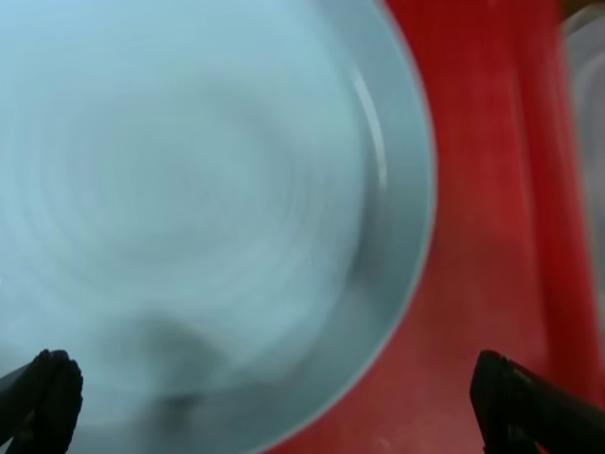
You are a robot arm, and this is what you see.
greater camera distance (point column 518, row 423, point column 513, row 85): point column 513, row 85
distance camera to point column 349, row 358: 0.163 m
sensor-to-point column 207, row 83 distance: 0.145 m
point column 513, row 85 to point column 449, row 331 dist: 0.120 m
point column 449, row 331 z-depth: 0.183 m
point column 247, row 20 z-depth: 0.152 m
